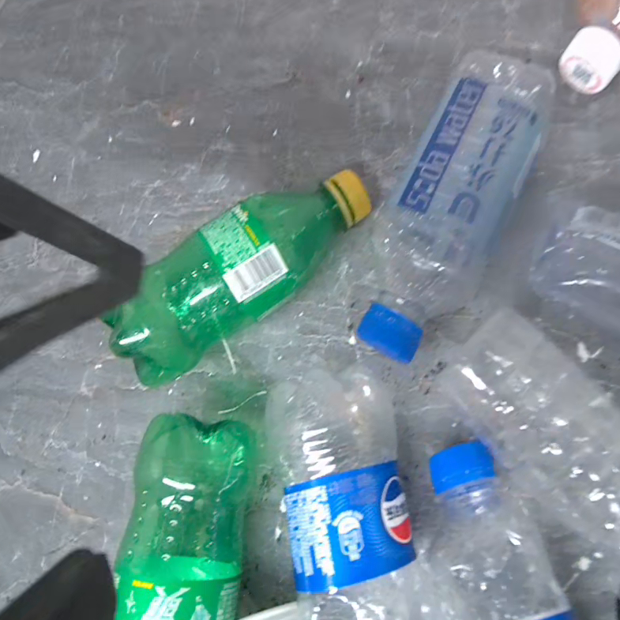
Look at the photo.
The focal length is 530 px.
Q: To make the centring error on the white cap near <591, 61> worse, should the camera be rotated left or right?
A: left
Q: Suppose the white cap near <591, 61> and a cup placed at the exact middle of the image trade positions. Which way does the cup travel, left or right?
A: right
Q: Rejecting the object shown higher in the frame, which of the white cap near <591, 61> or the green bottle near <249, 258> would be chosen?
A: the green bottle
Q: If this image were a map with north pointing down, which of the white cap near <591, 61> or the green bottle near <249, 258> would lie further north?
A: the green bottle
